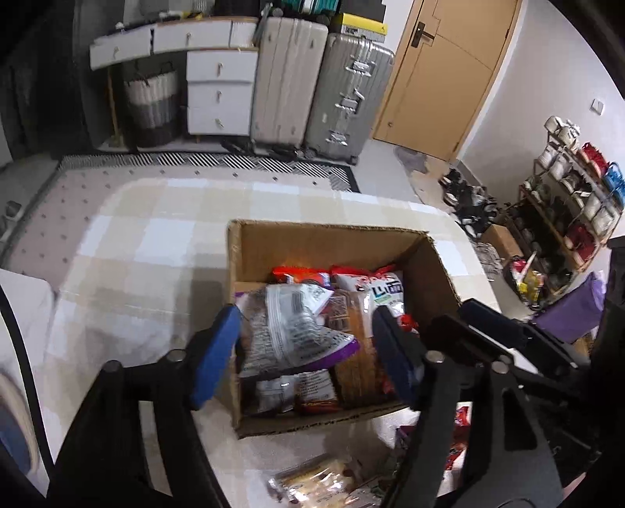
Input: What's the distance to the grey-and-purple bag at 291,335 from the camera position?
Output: About 0.18 m
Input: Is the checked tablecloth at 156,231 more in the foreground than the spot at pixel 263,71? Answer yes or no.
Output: Yes
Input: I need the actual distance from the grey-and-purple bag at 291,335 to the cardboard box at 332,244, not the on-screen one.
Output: About 0.11 m
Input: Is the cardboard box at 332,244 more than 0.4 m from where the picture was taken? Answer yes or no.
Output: No
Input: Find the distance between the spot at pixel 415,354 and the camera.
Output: About 0.08 m
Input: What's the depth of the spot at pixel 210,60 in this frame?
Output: About 0.98 m
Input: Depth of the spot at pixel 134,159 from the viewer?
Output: About 1.26 m
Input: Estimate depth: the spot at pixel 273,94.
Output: About 1.25 m
